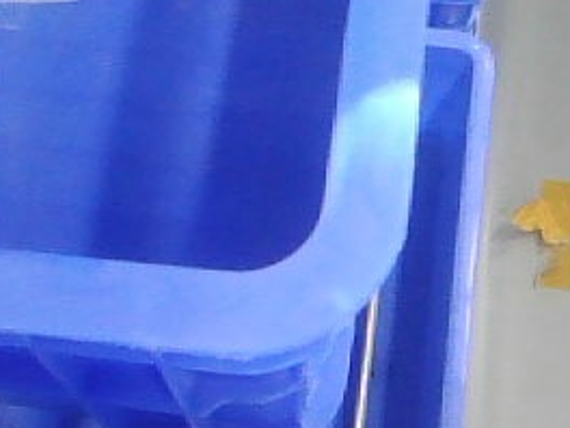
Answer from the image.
Q: Check if pixel <234, 426> is closer to camera than pixel <5, 230>. (Y/N)
A: Y
Q: distance camera pixel <275, 137>
(Unit: centimetres)
A: 36.8
Q: What's the range from the camera to pixel <184, 27> (centimetres)?
A: 38.9
Q: Camera-to-pixel <506, 279> range (centimetres)?
A: 116.0
Q: Give me the depth of pixel <197, 81>. (Unit: centimetres)
A: 38.0
